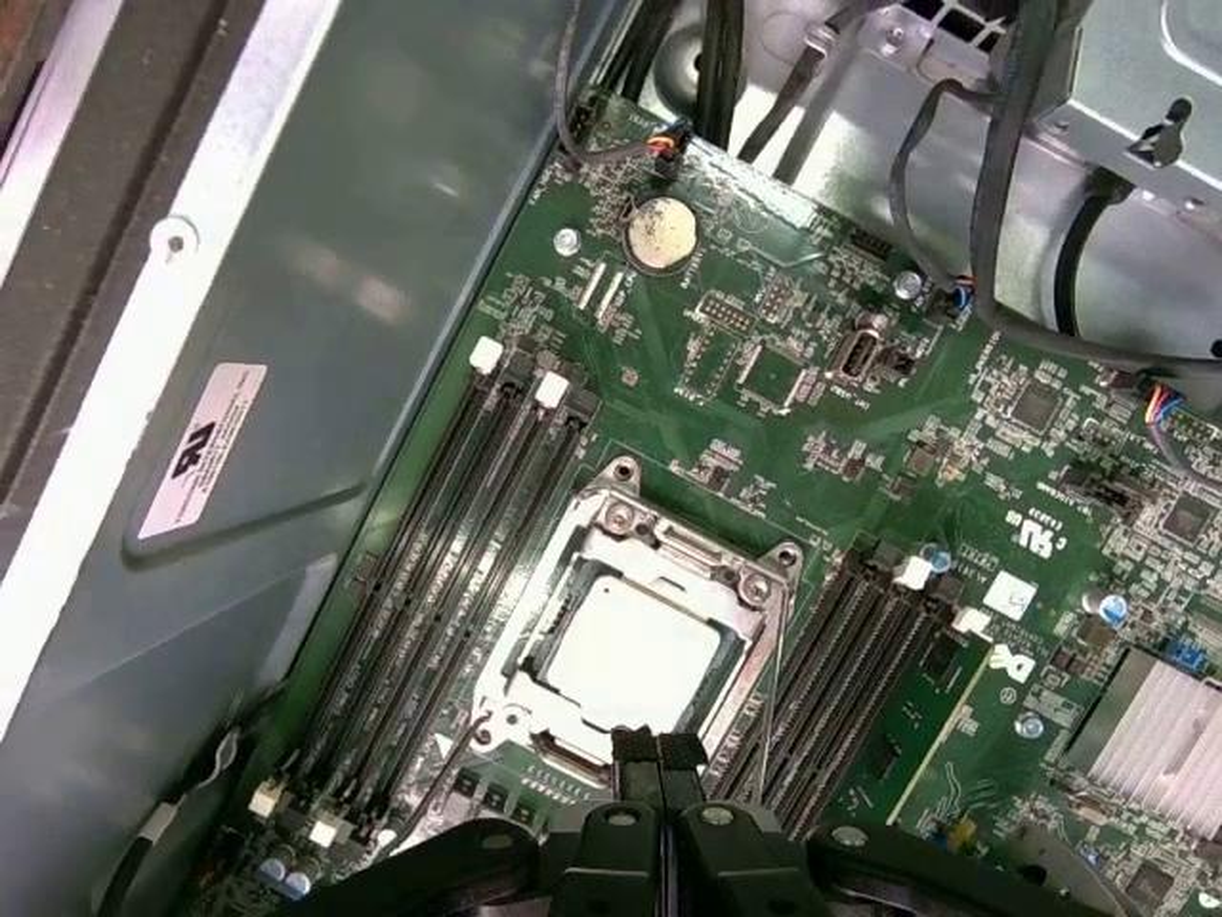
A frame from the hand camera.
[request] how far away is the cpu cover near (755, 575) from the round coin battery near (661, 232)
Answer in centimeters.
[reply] Roughly 10 cm.
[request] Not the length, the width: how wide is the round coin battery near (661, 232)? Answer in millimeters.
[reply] About 20 mm.
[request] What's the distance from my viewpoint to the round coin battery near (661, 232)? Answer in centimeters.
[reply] That's 22 cm.
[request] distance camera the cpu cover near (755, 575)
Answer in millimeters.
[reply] The camera is 224 mm from the cpu cover near (755, 575).
